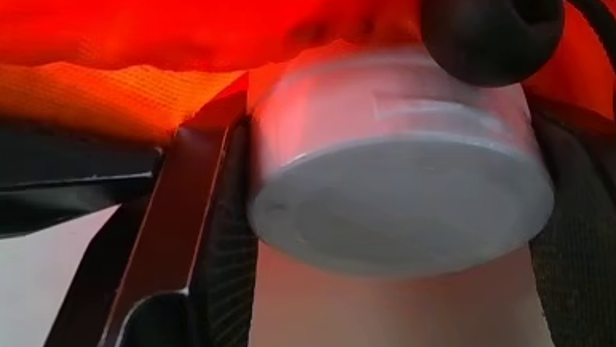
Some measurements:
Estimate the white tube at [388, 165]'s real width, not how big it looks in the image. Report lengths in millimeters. 34 millimeters wide.
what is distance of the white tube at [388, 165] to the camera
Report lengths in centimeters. The depth is 7 centimeters.
